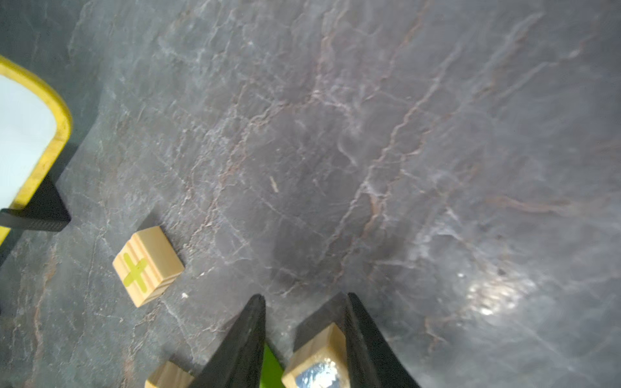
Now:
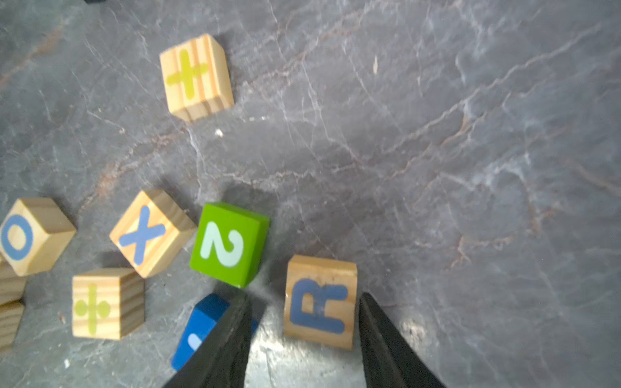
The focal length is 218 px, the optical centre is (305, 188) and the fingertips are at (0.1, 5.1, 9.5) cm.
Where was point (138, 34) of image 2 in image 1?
[100, 237]
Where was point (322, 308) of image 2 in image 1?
out of view
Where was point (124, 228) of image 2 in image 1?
out of view
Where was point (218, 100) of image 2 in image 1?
[165, 280]
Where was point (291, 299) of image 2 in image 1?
out of view
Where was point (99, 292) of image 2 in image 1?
out of view
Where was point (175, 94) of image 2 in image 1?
[134, 292]
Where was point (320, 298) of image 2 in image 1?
out of view
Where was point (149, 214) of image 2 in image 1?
out of view
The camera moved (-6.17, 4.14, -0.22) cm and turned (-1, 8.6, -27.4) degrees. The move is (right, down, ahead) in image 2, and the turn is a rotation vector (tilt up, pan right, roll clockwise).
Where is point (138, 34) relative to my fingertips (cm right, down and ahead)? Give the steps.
Match in image 1: (100, 237)
Lens distortion: small
With the camera's turn undone = (100, 237) rotated by (1, -8.6, 27.4) degrees = (30, 115)
Parallax in x = 30 - 138 = -108 px
Pixels from centre = 30 - 305 = -275 px
Depth = (focal length · move right - pixels from centre · move ahead) / parallax = (218 · (-6.17) - (-275) · (-0.22)) / (-108) = (-1345.06 - 60.5) / (-108) = -1405.56 / (-108) = 13.0 cm
Right of the camera ≈ -10.0 cm
Down from the camera ≈ -8.6 cm
Offset = (right, down, depth) - fingertips = (-10.0, -8.6, 13.0) - (0.1, 5.1, 9.5) = (-10.1, -13.7, 3.5) cm
Between the fingers? no
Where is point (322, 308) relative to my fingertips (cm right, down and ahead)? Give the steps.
Match in image 1: out of view, so can't triangulate
Depth ≈ 8.8 cm
Right of the camera ≈ 0.7 cm
Down from the camera ≈ 4.6 cm
Offset = (right, down, depth) - fingertips = (0.7, 4.6, 8.8) - (0.1, 5.1, 9.5) = (0.6, -0.5, -0.7) cm
Between the fingers? yes
